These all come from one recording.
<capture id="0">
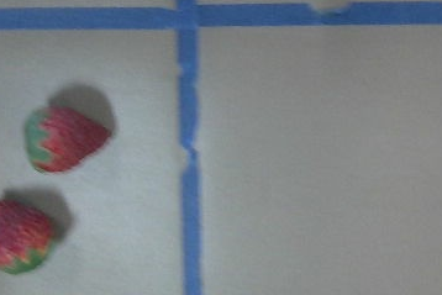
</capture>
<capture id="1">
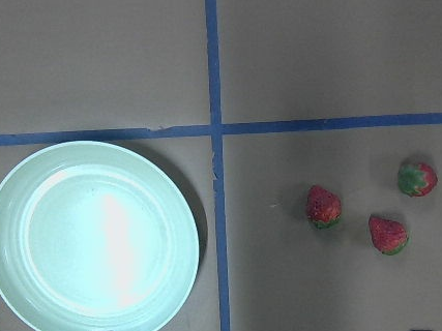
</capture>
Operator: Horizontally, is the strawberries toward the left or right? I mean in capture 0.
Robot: Left
